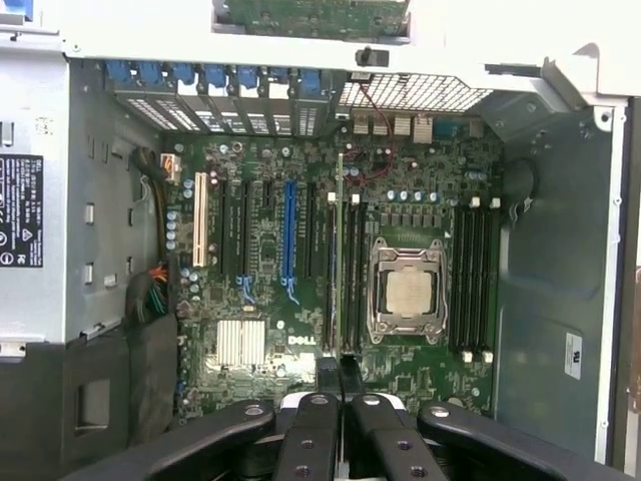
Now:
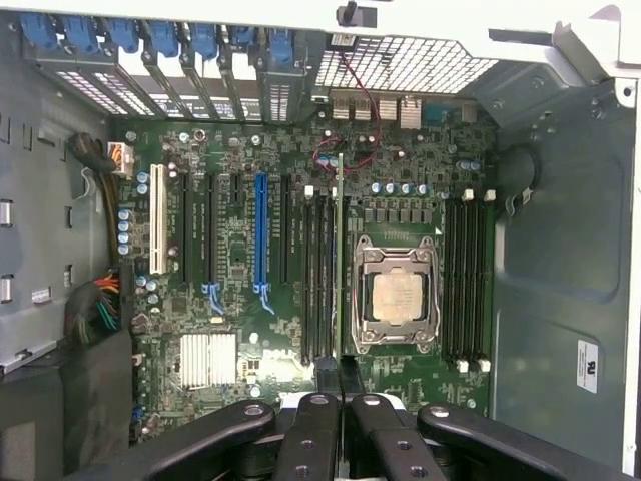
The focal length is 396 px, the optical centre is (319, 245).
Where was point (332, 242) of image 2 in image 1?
[351, 242]
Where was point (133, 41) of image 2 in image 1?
[191, 75]
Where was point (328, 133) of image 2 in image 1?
[349, 146]
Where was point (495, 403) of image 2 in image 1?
[497, 392]
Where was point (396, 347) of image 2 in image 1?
[406, 337]
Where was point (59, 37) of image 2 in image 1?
[132, 73]
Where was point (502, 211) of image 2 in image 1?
[506, 217]
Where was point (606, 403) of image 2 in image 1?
[587, 388]
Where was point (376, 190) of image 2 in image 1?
[391, 197]
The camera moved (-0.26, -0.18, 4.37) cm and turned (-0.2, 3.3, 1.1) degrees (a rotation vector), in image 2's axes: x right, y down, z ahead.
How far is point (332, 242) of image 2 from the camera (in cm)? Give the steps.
Match in image 1: (351, 242)
Lens distortion: small
With the camera's turn undone = (351, 242) rotated by (0.2, -3.3, -1.1) degrees = (328, 240)
Disparity in x = 328 - 332 = -4 px, too small to triangulate
Depth by eye ~ 33.6 cm
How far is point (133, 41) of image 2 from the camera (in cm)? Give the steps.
Match in image 1: (191, 75)
Lens distortion: small
With the camera's turn undone = (191, 75) rotated by (0.2, -3.3, -1.1) degrees = (162, 73)
Disparity in y = 73 - 41 = 32 px
Pixels from centre = 73 - 245 = -172 px
Depth = (focal length * move down - pixels from centre * move ahead) / disparity = (396 * (-0.18) - (-172) * 4.37) / 32 = (-71.28 - (-751.64)) / 32 = 680.36 / 32 = 21.3 cm
